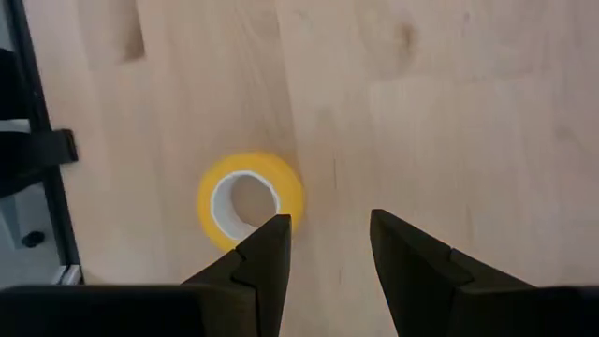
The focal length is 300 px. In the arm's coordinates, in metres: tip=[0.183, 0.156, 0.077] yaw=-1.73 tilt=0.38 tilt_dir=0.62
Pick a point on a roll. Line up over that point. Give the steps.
Roll: pixel (250, 198)
Where the gripper would land: (353, 187)
Gap right in the picture ~ -0.069 m
Gap up in the picture ~ -0.011 m
Picture right, in the arm's axes = (cos(yaw), sin(yaw)) = (cos(-1.73), sin(-1.73)) = (-0.159, -0.987)
Picture up, in the arm's axes = (-sin(yaw), cos(yaw)) = (0.987, -0.159)
Move = gap right * picture right + gap up * picture up = -0.069 * (-0.159, -0.987) + (-0.011) * (0.987, -0.159) = (0.000, 0.070) m
Goal = tip + move = (0.183, 0.156) + (0.000, 0.070) = (0.183, 0.226) m
Length of the move = sqrt(0.000**2 + 0.070**2) = 0.070 m
Already lined up (within 0.02 m)? 0.070 >= 0.02, so no
